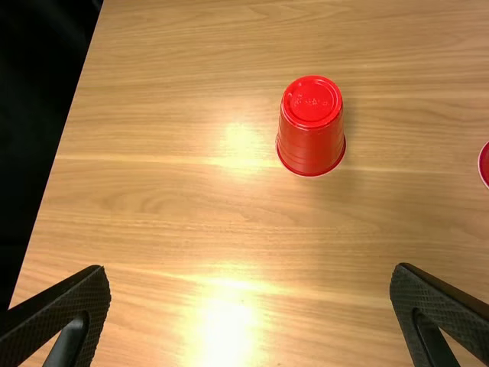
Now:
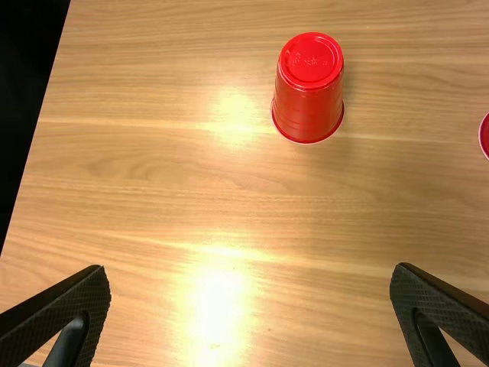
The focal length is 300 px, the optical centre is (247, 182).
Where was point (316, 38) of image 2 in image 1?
[316, 81]
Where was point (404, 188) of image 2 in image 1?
[408, 219]
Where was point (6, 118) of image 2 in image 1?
[25, 154]
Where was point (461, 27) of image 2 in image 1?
[453, 65]
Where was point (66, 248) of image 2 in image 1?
hidden
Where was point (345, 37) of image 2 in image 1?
[344, 76]
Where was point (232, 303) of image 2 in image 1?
[241, 337]
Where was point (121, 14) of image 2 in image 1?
[134, 58]
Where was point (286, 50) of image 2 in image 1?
[288, 92]
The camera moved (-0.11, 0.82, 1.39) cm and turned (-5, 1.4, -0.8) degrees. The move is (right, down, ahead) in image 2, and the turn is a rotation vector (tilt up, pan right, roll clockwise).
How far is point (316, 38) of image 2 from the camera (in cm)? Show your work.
Same point in image 1: (316, 81)
Lens distortion: small
Corrected for the turn = (316, 81) rotated by (5, -1.4, 0.8) degrees = (312, 53)
Shift in y = 53 - 38 = 15 px
Pixels from centre = 53 - 182 = -129 px
Depth = (focal length · move down - pixels from centre · move ahead) / shift = (300 · 0.82 - (-129) · 1.39) / 15 = (246 - (-179.31)) / 15 = 425.31 / 15 = 28.4 cm
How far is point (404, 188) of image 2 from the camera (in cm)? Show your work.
Same point in image 1: (408, 219)
Lens distortion: small
Corrected for the turn = (408, 219) rotated by (5, -1.4, 0.8) degrees = (397, 194)
Shift in x = 397 - 404 = -7 px, too small to triangulate
Estimated depth ≈ 35.7 cm
